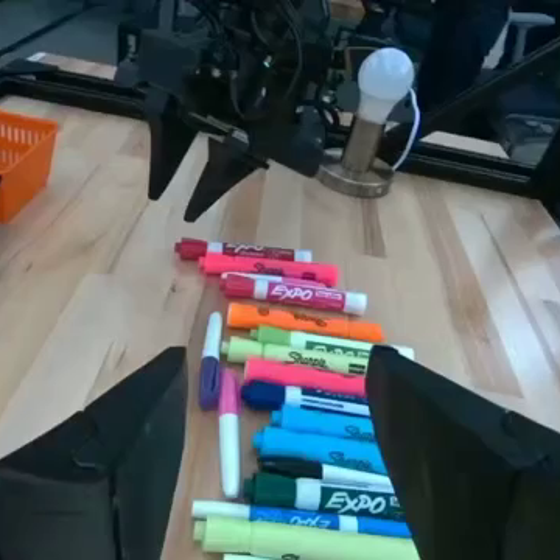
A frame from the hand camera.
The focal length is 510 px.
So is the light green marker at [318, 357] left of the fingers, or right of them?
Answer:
Going by the photo, right.
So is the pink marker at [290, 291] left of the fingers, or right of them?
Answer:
Going by the photo, right.
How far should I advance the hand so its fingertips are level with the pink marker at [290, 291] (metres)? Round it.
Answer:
0.28m ahead.
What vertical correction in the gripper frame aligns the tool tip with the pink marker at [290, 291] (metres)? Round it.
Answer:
The up/down offset of the pink marker at [290, 291] from the tool axis, in the end effector's frame, is 0.09m down.
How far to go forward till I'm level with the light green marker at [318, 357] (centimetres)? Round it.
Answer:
22cm or so.
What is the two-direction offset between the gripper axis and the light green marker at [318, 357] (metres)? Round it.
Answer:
It's 0.05m to the right and 0.11m down in the gripper's frame.
